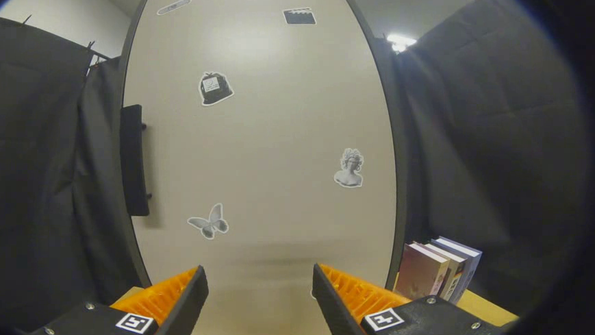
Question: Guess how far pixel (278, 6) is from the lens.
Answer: Approximately 254 mm.

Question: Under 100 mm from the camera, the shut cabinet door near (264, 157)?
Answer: No.

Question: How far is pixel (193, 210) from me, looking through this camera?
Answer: Approximately 241 mm.

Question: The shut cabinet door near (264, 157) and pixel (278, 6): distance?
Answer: Approximately 267 mm.

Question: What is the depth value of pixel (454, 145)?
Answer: Approximately 581 mm.

